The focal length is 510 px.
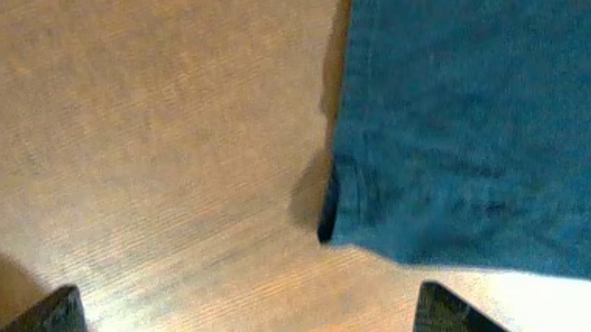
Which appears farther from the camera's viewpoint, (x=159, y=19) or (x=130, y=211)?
(x=130, y=211)

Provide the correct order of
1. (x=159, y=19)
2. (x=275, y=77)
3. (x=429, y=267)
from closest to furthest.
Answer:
(x=159, y=19), (x=275, y=77), (x=429, y=267)

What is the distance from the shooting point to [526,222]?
29.4 cm

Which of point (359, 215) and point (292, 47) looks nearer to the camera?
point (292, 47)

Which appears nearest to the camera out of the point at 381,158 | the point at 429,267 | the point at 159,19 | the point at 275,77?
the point at 159,19

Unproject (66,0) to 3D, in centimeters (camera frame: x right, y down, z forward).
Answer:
(-10.1, -7.3, 21.0)

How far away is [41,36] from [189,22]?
0.066 meters

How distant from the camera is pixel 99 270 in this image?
26.4 cm

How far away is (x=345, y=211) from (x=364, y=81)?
0.217ft

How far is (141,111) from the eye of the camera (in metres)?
0.236

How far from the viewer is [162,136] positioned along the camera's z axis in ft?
0.796

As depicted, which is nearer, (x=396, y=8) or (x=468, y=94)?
(x=396, y=8)

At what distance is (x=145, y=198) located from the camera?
0.254 meters

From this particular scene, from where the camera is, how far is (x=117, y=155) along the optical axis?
0.242 m

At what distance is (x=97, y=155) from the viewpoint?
0.240 meters

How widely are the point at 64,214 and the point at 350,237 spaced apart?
14.8 cm

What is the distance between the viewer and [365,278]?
29.7 centimetres

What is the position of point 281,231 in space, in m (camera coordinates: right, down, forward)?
(-0.008, 0.035, 0.275)

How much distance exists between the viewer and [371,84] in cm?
25.0

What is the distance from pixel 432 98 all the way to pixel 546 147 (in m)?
0.072

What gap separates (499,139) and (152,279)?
0.653ft

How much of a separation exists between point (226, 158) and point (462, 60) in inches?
4.97

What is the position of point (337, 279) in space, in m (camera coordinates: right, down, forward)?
(0.023, 0.064, 0.294)
